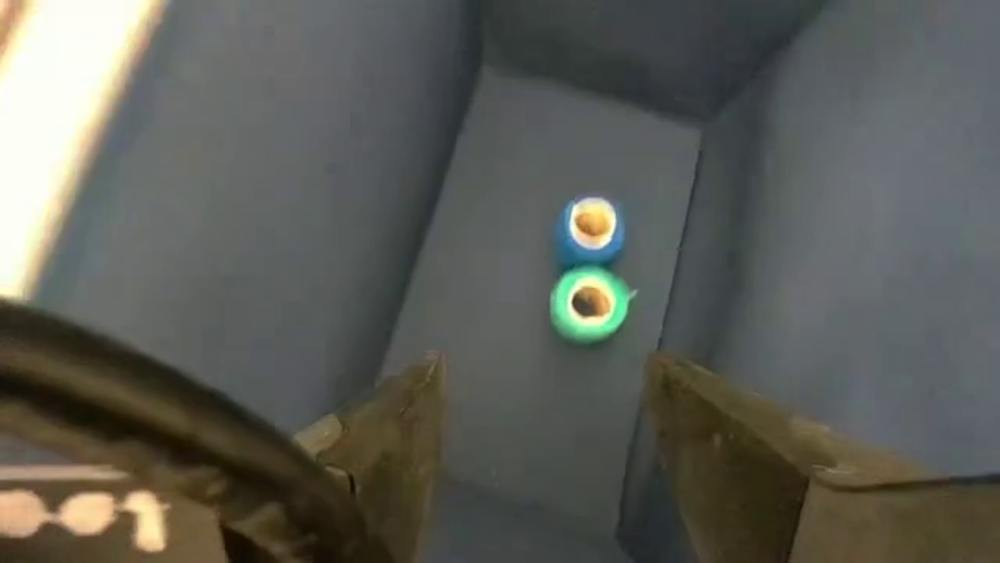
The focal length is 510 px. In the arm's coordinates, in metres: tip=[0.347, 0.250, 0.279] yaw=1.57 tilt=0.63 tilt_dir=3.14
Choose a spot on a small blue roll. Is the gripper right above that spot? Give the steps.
Small blue roll: pixel (591, 221)
Spot straight below the gripper: (520, 414)
Offset right in the image ~ 0.051 m
Offset up in the image ~ 0.129 m
Image right, in the arm's axes = (cos(yaw), sin(yaw)) = (cos(1.57), sin(1.57)) = (0.001, 1.000)
Image up, in the arm's axes = (-sin(yaw), cos(yaw)) = (-1.000, 0.001)
Move = offset right * image right + offset up * image up = 0.051 * (0.001, 1.000) + 0.129 * (-1.000, 0.001) = (-0.129, 0.051) m
Goal = tip + move = (0.347, 0.250) + (-0.129, 0.051) = (0.218, 0.301) m
Length of the move = sqrt((-0.129)**2 + 0.051**2) = 0.139 m
Lined up (within 0.02 m)? 0.139 >= 0.02, so no
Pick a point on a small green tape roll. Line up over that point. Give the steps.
Small green tape roll: pixel (591, 294)
Spot straight below the gripper: (520, 414)
Offset right in the image ~ 0.048 m
Offset up in the image ~ 0.077 m
Image right, in the arm's axes = (cos(yaw), sin(yaw)) = (cos(1.57), sin(1.57)) = (0.001, 1.000)
Image up, in the arm's axes = (-sin(yaw), cos(yaw)) = (-1.000, 0.001)
Move = offset right * image right + offset up * image up = 0.048 * (0.001, 1.000) + 0.077 * (-1.000, 0.001) = (-0.077, 0.048) m
Goal = tip + move = (0.347, 0.250) + (-0.077, 0.048) = (0.270, 0.298) m
Length of the move = sqrt((-0.077)**2 + 0.048**2) = 0.091 m
Lined up already (within 0.02 m)? 0.091 >= 0.02, so no
